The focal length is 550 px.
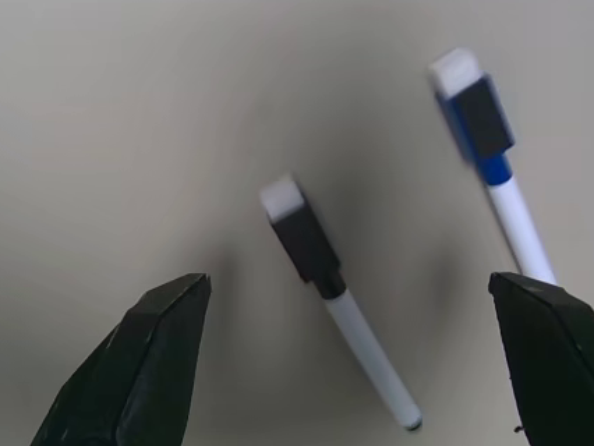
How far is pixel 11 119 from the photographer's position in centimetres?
14.0

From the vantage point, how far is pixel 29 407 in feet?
0.581

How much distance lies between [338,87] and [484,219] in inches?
2.66

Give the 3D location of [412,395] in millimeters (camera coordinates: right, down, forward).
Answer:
(44, 66, 207)

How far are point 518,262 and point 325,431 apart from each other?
0.309ft

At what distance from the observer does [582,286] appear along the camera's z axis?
0.660 ft

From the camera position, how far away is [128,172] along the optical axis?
15.1 cm

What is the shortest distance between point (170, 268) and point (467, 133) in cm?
9.6

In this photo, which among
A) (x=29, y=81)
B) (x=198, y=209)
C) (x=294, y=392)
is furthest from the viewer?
(x=294, y=392)

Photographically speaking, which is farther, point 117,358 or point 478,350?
point 478,350

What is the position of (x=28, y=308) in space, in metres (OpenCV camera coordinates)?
(-0.080, 0.026, 0.162)

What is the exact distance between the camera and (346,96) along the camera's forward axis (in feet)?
0.507

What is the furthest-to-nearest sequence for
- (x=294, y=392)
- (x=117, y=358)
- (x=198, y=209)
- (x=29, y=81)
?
(x=294, y=392) → (x=198, y=209) → (x=29, y=81) → (x=117, y=358)

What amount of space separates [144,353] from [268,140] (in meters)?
0.082

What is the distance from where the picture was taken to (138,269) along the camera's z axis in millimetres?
164

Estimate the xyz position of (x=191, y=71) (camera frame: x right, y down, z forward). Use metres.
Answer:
(-0.027, -0.039, 0.144)

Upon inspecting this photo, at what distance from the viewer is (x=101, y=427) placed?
74 millimetres

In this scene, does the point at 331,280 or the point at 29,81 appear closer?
the point at 29,81

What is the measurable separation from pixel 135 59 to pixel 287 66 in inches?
1.54

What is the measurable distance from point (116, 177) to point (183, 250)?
2.9 centimetres

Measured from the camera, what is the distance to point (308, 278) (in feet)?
0.566

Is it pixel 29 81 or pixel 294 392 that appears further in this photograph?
pixel 294 392

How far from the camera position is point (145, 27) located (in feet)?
0.451
